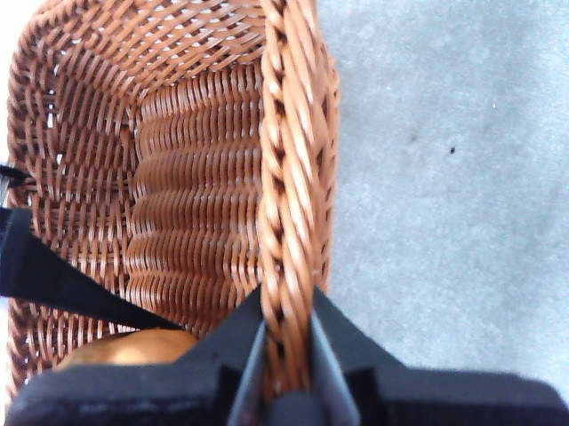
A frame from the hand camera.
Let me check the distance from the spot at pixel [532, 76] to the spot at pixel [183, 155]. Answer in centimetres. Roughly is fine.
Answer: About 20 cm.
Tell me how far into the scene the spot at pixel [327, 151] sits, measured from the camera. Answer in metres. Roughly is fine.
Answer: I'd estimate 0.13 m.
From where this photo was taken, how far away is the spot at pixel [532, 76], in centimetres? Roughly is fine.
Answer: Roughly 23 cm from the viewpoint.
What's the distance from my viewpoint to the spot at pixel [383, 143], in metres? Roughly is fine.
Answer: Depth: 0.26 m.
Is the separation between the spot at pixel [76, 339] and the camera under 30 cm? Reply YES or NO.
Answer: YES
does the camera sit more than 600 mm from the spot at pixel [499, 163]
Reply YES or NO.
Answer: NO
